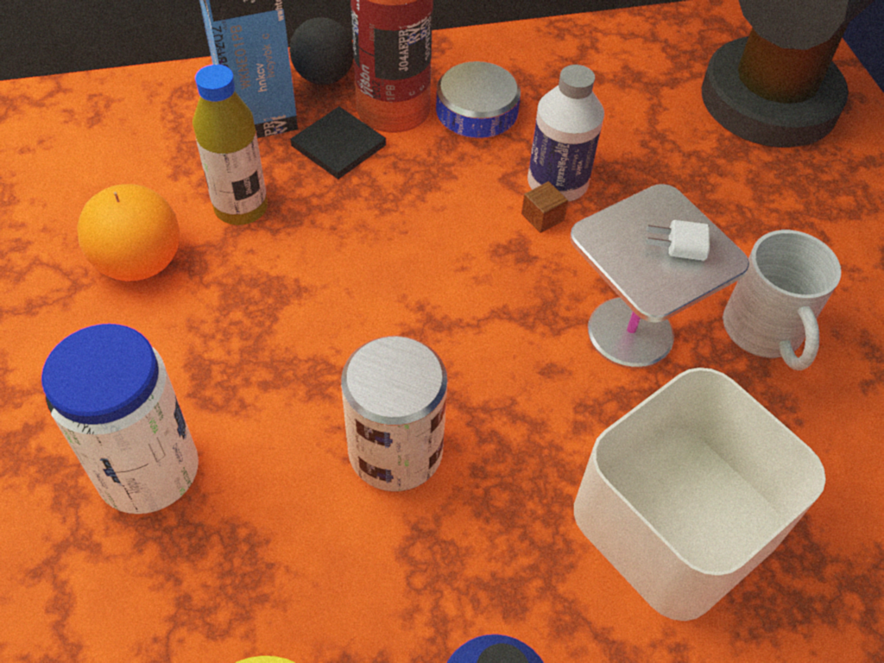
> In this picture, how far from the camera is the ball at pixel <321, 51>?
The depth is 936 millimeters.
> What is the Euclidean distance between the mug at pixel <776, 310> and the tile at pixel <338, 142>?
My estimate is 442 millimeters.
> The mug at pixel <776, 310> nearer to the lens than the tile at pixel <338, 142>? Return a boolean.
true
